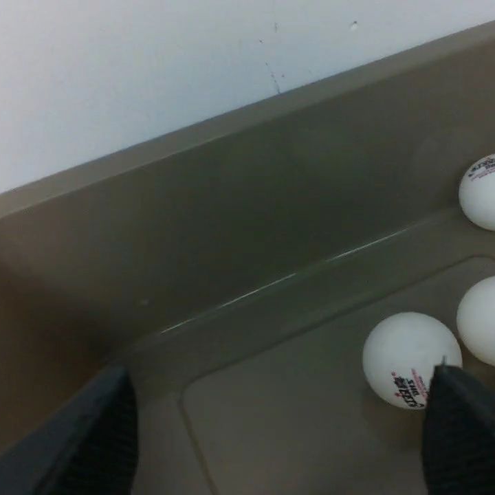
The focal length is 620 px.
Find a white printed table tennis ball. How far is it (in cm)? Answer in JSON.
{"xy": [410, 342], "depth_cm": 25.2}
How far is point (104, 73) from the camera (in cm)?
24.4
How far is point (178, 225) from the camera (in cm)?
28.2
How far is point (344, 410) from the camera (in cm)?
27.5
